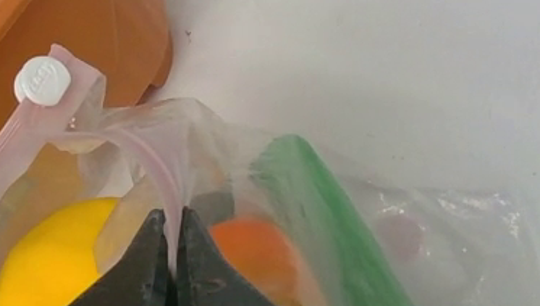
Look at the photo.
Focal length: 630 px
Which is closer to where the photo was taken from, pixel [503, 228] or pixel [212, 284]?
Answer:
pixel [212, 284]
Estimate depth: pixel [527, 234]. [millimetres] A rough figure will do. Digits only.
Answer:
335
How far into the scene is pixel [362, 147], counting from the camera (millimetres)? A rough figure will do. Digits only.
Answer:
376
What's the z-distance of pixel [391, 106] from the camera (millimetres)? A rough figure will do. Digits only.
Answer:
380
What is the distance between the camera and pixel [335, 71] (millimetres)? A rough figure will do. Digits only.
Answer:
399
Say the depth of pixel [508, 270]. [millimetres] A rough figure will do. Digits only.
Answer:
331
